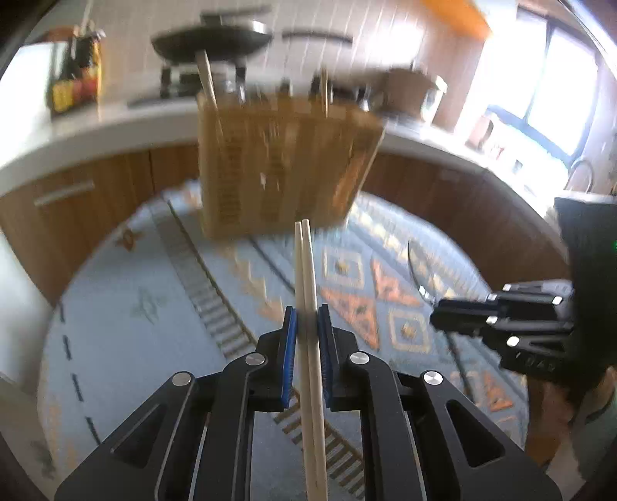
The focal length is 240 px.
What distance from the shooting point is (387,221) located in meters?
0.354

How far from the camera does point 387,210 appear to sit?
0.378 meters

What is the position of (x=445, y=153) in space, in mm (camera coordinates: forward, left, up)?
(548, -388, 290)

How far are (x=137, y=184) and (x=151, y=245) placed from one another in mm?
175

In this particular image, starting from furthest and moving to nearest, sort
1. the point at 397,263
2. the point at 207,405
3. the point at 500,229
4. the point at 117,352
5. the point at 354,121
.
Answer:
the point at 500,229 > the point at 397,263 > the point at 354,121 > the point at 117,352 > the point at 207,405

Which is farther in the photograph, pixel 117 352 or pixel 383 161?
pixel 383 161

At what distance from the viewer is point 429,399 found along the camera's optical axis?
56mm

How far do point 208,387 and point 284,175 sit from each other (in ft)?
0.681

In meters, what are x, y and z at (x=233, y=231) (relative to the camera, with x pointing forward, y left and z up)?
(0.261, 0.085, 0.028)

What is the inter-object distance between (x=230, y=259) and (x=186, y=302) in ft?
0.215

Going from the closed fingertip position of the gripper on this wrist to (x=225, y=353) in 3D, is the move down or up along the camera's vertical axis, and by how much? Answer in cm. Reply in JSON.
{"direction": "down", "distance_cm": 4.3}

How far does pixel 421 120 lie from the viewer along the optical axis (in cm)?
83.0

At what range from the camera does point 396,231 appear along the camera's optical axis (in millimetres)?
342

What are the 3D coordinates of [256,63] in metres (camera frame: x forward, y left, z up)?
(0.655, 0.194, 0.718)

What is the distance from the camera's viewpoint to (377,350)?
0.202 metres

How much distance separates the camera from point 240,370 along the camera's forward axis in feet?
0.233

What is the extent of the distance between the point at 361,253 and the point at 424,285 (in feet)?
0.307

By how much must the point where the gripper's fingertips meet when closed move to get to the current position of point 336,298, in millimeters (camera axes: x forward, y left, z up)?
(103, -28, -7)

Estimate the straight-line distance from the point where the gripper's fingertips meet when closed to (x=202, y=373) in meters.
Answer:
0.101

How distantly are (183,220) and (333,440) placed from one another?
27.5cm

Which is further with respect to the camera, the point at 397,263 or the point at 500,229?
the point at 500,229

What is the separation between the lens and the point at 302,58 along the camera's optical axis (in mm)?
702

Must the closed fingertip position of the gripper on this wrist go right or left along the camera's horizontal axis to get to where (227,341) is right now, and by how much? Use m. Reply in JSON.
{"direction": "left", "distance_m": 0.066}

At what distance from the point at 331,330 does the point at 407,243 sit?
0.894ft

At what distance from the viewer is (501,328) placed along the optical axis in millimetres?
111

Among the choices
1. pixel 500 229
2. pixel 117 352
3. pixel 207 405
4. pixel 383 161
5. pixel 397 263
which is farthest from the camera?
pixel 500 229

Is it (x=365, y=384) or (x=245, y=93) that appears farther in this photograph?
(x=245, y=93)
